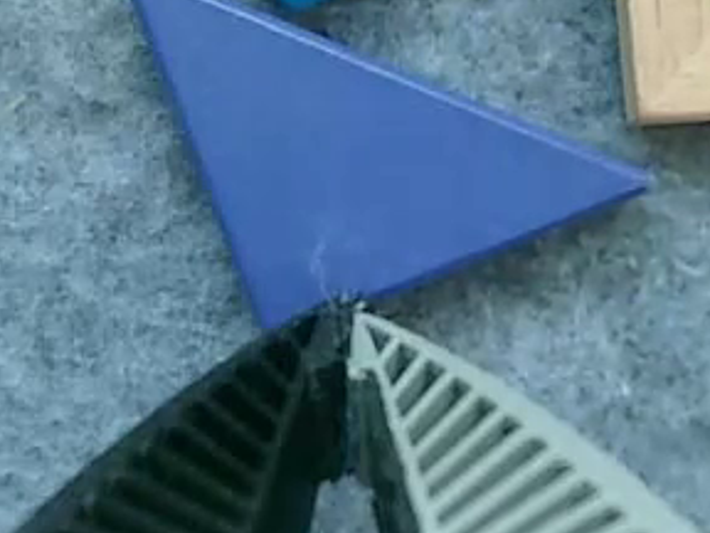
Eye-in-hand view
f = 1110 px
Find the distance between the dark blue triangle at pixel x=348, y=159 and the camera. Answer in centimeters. Approx. 12.4 cm.
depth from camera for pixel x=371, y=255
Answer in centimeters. Approx. 12.4 cm.
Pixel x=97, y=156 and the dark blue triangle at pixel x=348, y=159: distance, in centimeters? Approx. 3.3 cm.
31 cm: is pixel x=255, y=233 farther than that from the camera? No.
